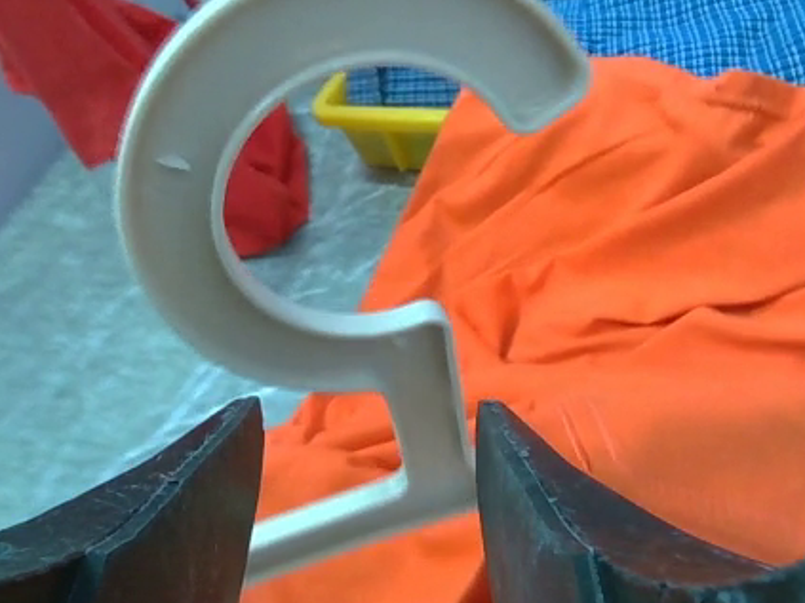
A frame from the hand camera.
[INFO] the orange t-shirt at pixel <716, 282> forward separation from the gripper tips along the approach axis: 17.3 centimeters
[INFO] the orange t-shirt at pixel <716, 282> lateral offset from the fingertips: 16.4 centimeters right
